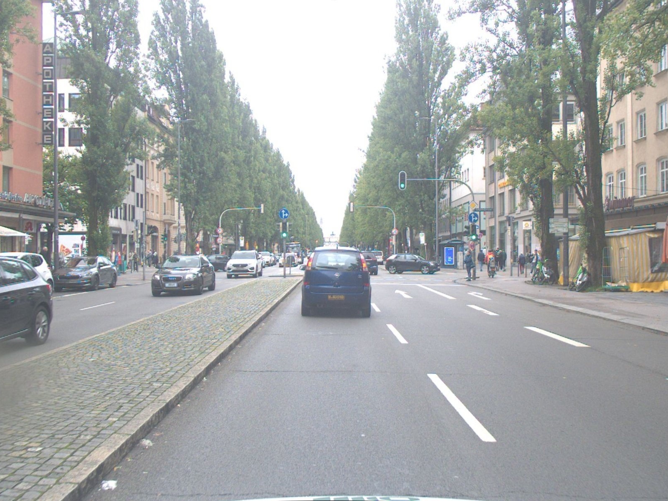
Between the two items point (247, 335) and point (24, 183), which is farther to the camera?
point (24, 183)

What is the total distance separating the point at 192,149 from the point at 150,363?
221 feet

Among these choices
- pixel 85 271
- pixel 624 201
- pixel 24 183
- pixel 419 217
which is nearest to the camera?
pixel 85 271

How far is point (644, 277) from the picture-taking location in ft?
85.0

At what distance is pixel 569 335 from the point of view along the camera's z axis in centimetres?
1279

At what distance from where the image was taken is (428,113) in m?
74.8

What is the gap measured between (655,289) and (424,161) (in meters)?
45.7

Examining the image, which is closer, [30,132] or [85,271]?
[85,271]

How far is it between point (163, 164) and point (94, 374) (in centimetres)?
7183

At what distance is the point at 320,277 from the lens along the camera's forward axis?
15.4 metres

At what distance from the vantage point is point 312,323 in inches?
568

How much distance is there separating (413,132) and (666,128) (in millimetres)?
39612

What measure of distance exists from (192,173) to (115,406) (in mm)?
70555

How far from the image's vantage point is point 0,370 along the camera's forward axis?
28.7 ft

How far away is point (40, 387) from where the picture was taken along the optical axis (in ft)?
22.3

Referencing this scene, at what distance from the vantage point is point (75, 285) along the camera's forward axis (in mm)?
28417

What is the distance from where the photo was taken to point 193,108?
73.5 m

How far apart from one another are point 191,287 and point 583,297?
1370 cm

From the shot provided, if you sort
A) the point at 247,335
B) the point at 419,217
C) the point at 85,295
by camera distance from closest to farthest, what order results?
1. the point at 247,335
2. the point at 85,295
3. the point at 419,217

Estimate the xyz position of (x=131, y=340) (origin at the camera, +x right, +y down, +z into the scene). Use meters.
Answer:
(-3.17, 1.35, 10.54)

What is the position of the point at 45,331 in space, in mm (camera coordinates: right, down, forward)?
(-4935, 1321, 11514)

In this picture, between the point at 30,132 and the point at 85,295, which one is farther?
the point at 30,132

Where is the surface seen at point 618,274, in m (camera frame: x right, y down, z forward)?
(11.21, 0.89, 26.63)
